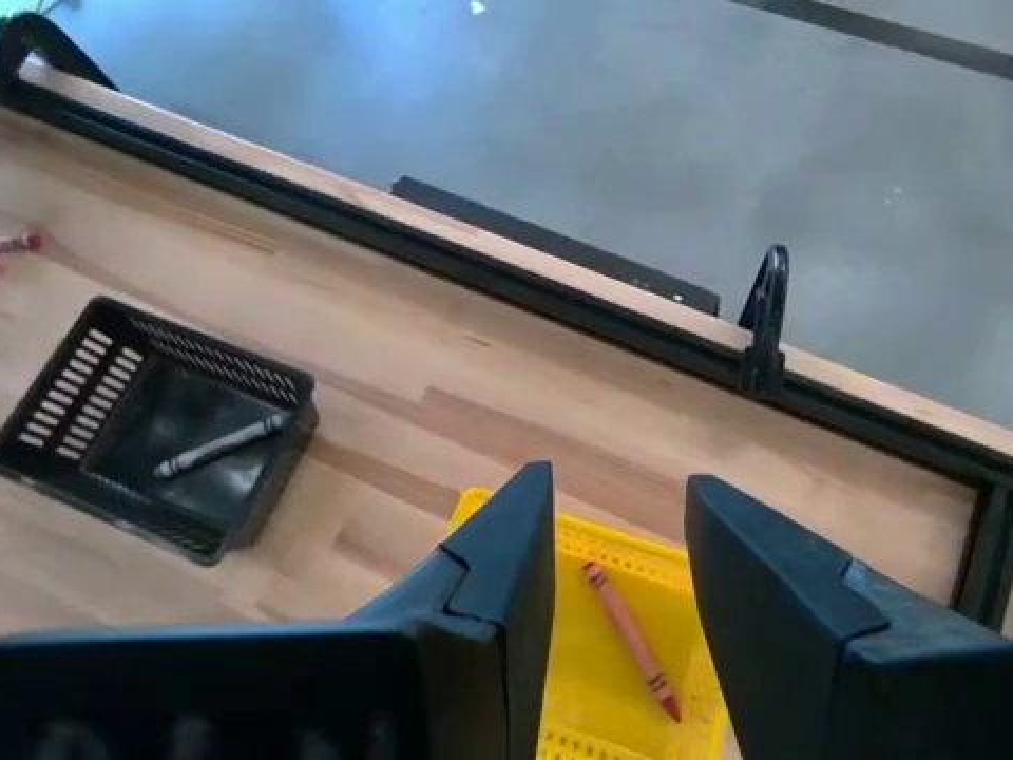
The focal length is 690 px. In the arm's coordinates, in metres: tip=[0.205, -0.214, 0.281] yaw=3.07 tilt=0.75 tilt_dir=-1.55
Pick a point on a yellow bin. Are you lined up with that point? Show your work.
Yellow bin: pixel (606, 720)
Spot straight below the gripper: (636, 614)
Gap right in the image ≈ -0.017 m
Gap up in the image ≈ -0.053 m
Image right, in the arm's axes = (cos(yaw), sin(yaw)) = (cos(3.07), sin(3.07)) = (-0.997, 0.072)
Image up, in the arm's axes = (-sin(yaw), cos(yaw)) = (-0.072, -0.997)
Move = gap right × image right + gap up × image up = -0.017 × (-0.997, 0.072) + (-0.053) × (-0.072, -0.997) = (0.021, 0.052) m
New position = tip + move = (0.205, -0.214) + (0.021, 0.052) = (0.226, -0.162) m
Length of the move = √(0.021² + 0.052²) = 0.056 m
Lined up (within 0.02 m)? 0.056 ≥ 0.02, so no
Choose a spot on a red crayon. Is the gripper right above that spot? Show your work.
Red crayon: pixel (596, 577)
Spot straight below the gripper: (636, 614)
Gap right in the image ≈ -0.021 m
Gap up in the image ≈ 0.020 m
Image right, in the arm's axes = (cos(yaw), sin(yaw)) = (cos(3.07), sin(3.07)) = (-0.997, 0.072)
Image up, in the arm's axes = (-sin(yaw), cos(yaw)) = (-0.072, -0.997)
Move = gap right × image right + gap up × image up = -0.021 × (-0.997, 0.072) + 0.020 × (-0.072, -0.997) = (0.019, -0.021) m
New position = tip + move = (0.205, -0.214) + (0.019, -0.021) = (0.224, -0.235) m
Length of the move = √(0.019² + (-0.021)²) = 0.028 m
Lined up (within 0.02 m)? 0.028 ≥ 0.02, so no
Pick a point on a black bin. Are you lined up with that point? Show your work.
Black bin: pixel (146, 387)
Spot straight below the gripper: (636, 614)
Gap right in the image ≈ -0.309 m
Gap up in the image ≈ 0.135 m
Image right, in the arm's axes = (cos(yaw), sin(yaw)) = (cos(3.07), sin(3.07)) = (-0.997, 0.072)
Image up, in the arm's axes = (-sin(yaw), cos(yaw)) = (-0.072, -0.997)
Move = gap right × image right + gap up × image up = -0.309 × (-0.997, 0.072) + 0.135 × (-0.072, -0.997) = (0.298, -0.157) m
New position = tip + move = (0.205, -0.214) + (0.298, -0.157) = (0.503, -0.371) m
Length of the move = √(0.298² + (-0.157)²) = 0.337 m
Lined up (within 0.02 m)? 0.337 ≥ 0.02, so no
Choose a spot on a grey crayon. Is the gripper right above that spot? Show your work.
Grey crayon: pixel (212, 450)
Spot straight below the gripper: (636, 614)
Gap right in the image ≈ -0.256 m
Gap up in the image ≈ 0.093 m
Image right, in the arm's axes = (cos(yaw), sin(yaw)) = (cos(3.07), sin(3.07)) = (-0.997, 0.072)
Image up, in the arm's axes = (-sin(yaw), cos(yaw)) = (-0.072, -0.997)
Move = gap right × image right + gap up × image up = -0.256 × (-0.997, 0.072) + 0.093 × (-0.072, -0.997) = (0.249, -0.111) m
New position = tip + move = (0.205, -0.214) + (0.249, -0.111) = (0.454, -0.325) m
Length of the move = √(0.249² + (-0.111)²) = 0.273 m
Lined up (within 0.02 m)? 0.273 ≥ 0.02, so no
